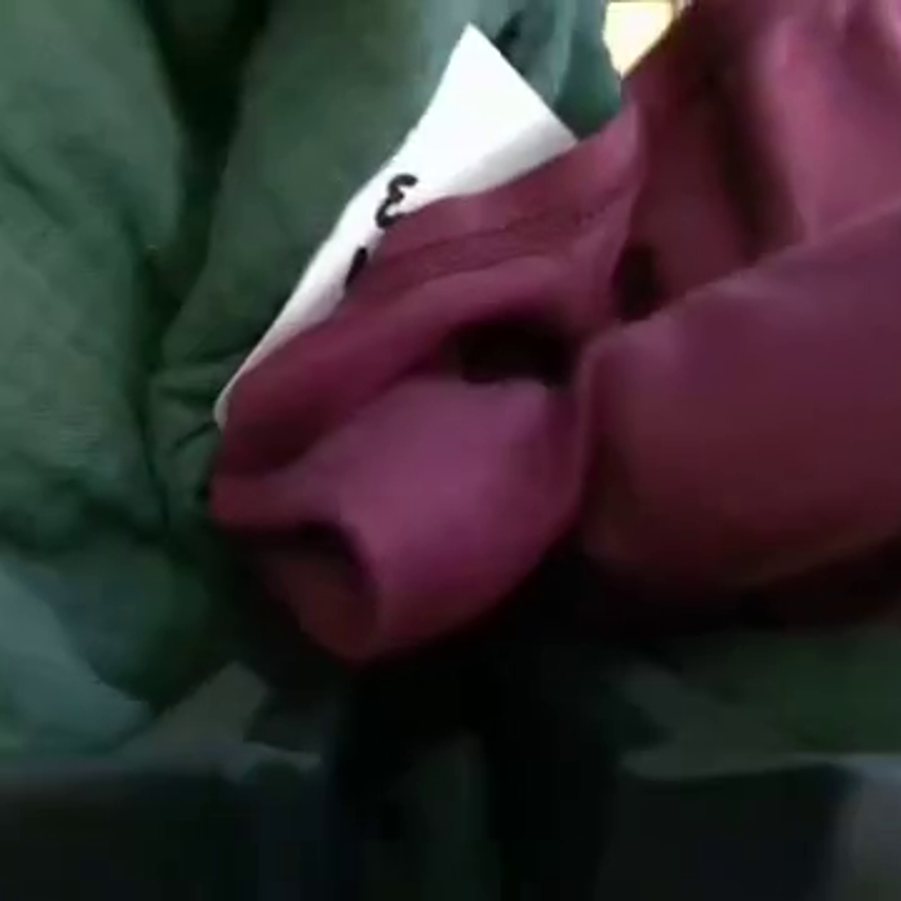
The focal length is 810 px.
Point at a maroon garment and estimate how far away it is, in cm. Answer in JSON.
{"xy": [732, 351], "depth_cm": 8.1}
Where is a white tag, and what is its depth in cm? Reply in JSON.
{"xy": [486, 133], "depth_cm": 9.4}
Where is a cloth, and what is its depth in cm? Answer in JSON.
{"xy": [98, 158], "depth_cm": 9.5}
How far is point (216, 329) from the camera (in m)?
0.094
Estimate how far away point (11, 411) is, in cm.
9.0
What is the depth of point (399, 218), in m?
0.093
